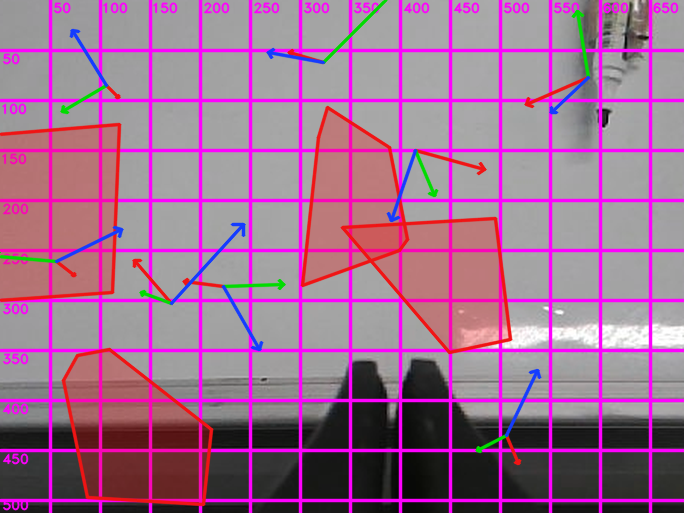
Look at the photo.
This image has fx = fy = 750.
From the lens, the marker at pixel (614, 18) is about 32.5cm away.
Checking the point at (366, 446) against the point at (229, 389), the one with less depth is the point at (366, 446).
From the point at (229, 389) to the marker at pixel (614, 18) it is 23.7cm.
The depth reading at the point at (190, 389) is 33.5cm.
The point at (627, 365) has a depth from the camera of 32.2cm.
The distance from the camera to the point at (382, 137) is 34.9cm.
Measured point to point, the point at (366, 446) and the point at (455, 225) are 25.6cm apart.
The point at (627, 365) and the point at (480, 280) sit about 7.2cm from each other.
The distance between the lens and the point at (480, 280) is 33.3cm.
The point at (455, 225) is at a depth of 33.8cm.
